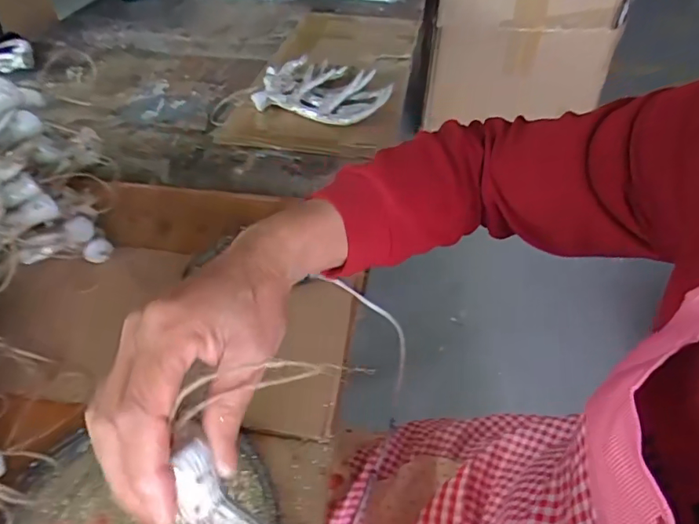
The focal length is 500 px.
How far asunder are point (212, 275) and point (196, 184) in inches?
20.88

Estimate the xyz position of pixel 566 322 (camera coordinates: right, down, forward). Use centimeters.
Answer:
(56.5, 15.6, 130.9)

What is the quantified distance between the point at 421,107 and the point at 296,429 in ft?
5.50

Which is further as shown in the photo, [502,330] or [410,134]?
[410,134]

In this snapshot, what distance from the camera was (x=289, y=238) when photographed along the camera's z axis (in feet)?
0.92

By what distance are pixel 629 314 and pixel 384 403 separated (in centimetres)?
66.6

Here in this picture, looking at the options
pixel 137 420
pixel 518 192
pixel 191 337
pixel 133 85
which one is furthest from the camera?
pixel 133 85

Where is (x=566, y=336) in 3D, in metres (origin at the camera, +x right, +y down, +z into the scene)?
(0.569, 0.194, 1.317)

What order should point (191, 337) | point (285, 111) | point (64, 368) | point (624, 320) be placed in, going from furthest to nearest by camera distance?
point (624, 320)
point (285, 111)
point (64, 368)
point (191, 337)

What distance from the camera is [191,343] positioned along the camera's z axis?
218mm

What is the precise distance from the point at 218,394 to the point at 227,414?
0.033 feet

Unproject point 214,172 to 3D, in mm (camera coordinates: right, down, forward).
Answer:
(-212, -140, 771)

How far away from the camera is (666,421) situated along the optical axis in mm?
240

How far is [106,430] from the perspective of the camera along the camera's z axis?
0.20 m

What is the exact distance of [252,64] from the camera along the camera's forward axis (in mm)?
1085

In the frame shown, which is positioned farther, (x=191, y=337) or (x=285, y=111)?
(x=285, y=111)

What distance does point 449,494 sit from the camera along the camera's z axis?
18.44 inches

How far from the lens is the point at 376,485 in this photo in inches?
20.23

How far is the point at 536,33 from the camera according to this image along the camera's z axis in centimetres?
169.0

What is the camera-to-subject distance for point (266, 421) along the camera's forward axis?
45.2 centimetres

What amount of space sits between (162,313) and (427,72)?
1.79 m

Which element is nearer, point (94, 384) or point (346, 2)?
point (94, 384)

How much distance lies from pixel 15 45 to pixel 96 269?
2.998 feet
